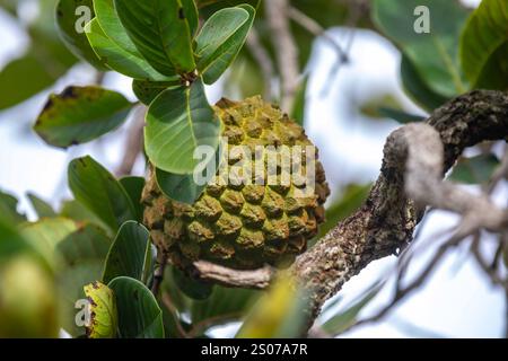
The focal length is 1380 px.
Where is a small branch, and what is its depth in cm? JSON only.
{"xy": [234, 275], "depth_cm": 85.7}
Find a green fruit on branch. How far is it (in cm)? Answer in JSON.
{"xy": [244, 203], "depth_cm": 97.9}
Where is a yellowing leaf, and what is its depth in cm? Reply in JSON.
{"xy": [102, 311], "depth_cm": 90.2}
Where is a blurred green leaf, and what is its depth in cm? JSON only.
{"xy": [79, 270], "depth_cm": 108.3}
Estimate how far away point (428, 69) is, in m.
1.241
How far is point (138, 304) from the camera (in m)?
0.912
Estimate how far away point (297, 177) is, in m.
1.000
